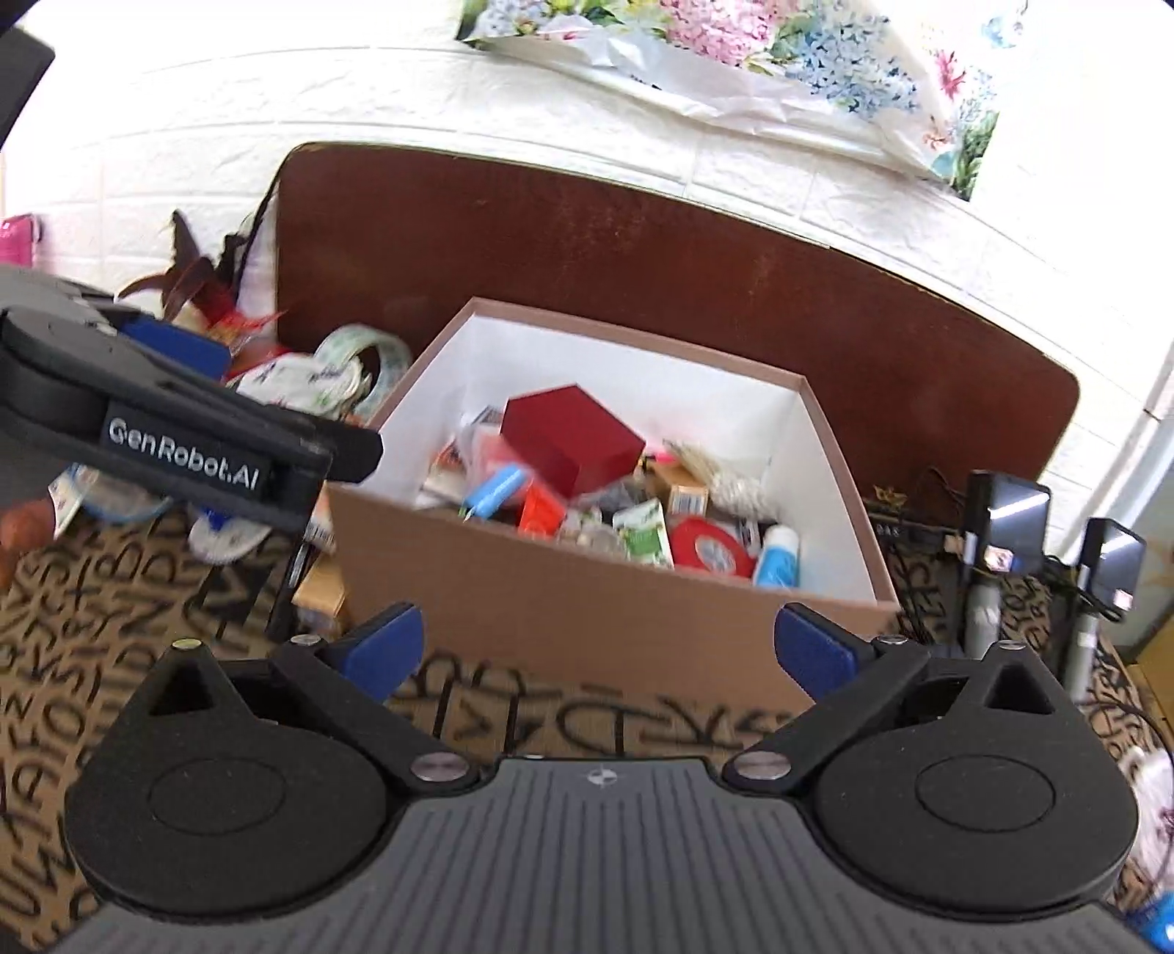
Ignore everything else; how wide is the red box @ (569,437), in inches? Maybe 3.7 in.
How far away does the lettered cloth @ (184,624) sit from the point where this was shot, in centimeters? Approximately 26.5 cm.
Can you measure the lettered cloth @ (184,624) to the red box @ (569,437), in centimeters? Roughly 29.5 cm in a straight line.
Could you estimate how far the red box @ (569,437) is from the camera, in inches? Estimated at 14.8 in.
